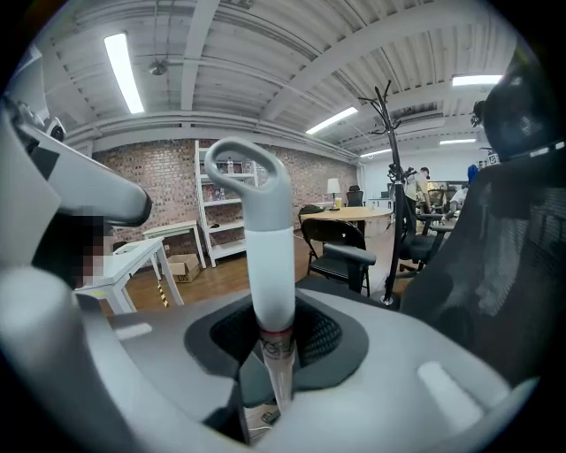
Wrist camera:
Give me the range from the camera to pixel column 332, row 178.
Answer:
Maybe 431.5 centimetres.
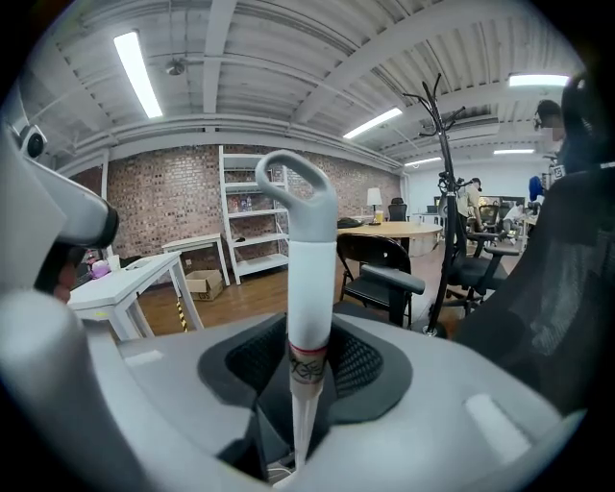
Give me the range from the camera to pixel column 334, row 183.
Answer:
Maybe 335.3 centimetres.
